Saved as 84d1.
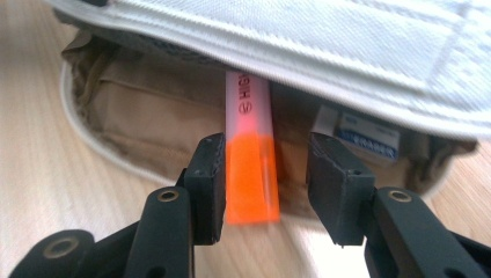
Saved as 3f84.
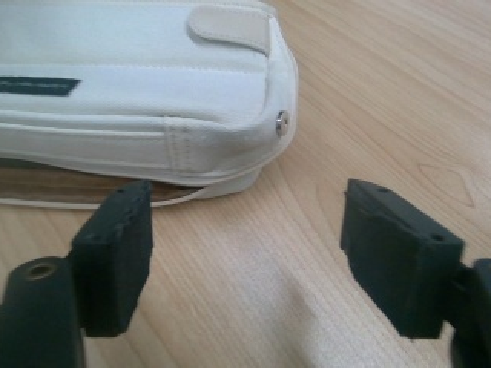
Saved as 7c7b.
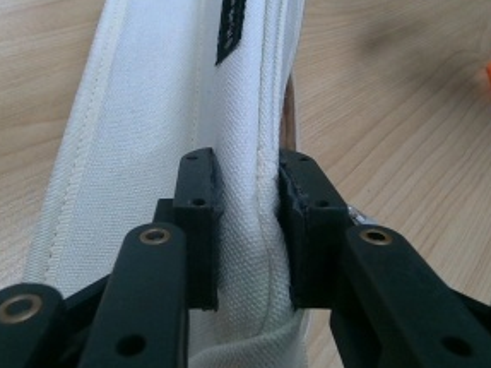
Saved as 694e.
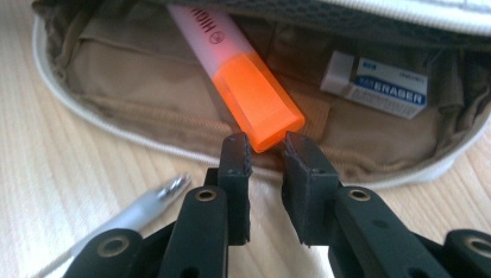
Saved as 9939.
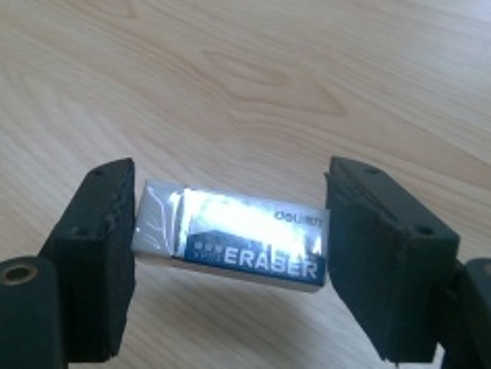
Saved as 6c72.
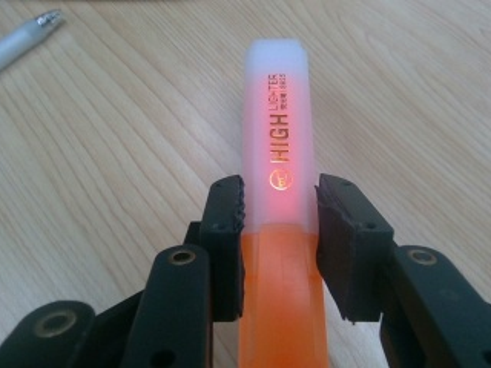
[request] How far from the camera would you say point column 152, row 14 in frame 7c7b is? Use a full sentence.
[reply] Point column 152, row 14 in frame 7c7b is at a depth of 21.4 centimetres.
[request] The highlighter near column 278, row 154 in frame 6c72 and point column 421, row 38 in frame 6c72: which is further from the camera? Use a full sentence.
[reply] Measured from the camera, the farther of the highlighter near column 278, row 154 in frame 6c72 and point column 421, row 38 in frame 6c72 is point column 421, row 38 in frame 6c72.
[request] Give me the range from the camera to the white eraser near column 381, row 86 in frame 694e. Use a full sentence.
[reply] The depth of the white eraser near column 381, row 86 in frame 694e is 11.3 centimetres.
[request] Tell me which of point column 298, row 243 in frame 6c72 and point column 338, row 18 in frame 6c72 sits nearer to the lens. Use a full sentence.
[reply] Looking at point column 298, row 243 in frame 6c72 and point column 338, row 18 in frame 6c72, the camera sits closer to point column 298, row 243 in frame 6c72.
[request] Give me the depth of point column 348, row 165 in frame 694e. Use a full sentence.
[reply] The range from the camera to point column 348, row 165 in frame 694e is 11.3 centimetres.
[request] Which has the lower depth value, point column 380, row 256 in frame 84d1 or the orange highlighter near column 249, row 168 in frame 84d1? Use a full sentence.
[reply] Looking at point column 380, row 256 in frame 84d1 and the orange highlighter near column 249, row 168 in frame 84d1, the camera sits closer to point column 380, row 256 in frame 84d1.
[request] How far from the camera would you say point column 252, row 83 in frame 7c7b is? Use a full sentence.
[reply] From the lens, point column 252, row 83 in frame 7c7b is about 10.9 centimetres away.
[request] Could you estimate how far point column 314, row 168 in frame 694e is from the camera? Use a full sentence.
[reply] Point column 314, row 168 in frame 694e lies at roughly 7.1 centimetres from the camera.
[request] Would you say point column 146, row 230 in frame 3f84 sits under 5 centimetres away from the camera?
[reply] No
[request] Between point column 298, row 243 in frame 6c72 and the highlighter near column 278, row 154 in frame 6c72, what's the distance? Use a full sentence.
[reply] The distance separating point column 298, row 243 in frame 6c72 and the highlighter near column 278, row 154 in frame 6c72 is roughly 2.5 centimetres.
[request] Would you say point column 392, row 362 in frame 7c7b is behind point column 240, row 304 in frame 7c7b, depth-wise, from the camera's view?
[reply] No
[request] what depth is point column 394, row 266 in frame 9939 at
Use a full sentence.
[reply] The camera sees point column 394, row 266 in frame 9939 at a depth of 7.5 centimetres.
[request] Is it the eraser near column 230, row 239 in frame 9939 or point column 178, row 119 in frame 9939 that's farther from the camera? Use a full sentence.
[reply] When the eraser near column 230, row 239 in frame 9939 and point column 178, row 119 in frame 9939 are compared by camera distance, the farther is point column 178, row 119 in frame 9939.
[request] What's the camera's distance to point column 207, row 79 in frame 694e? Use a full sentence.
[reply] The depth of point column 207, row 79 in frame 694e is 13.6 centimetres.
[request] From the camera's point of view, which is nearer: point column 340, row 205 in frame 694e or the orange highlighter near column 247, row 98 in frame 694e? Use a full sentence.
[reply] Measured from the camera, the closer of point column 340, row 205 in frame 694e and the orange highlighter near column 247, row 98 in frame 694e is point column 340, row 205 in frame 694e.
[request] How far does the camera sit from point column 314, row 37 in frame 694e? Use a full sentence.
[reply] The depth of point column 314, row 37 in frame 694e is 13.7 centimetres.
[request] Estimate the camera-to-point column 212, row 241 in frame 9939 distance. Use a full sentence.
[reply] In camera coordinates, point column 212, row 241 in frame 9939 has a depth of 8.3 centimetres.
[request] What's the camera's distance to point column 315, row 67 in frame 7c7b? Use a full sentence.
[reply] Point column 315, row 67 in frame 7c7b is at a depth of 26.0 centimetres.
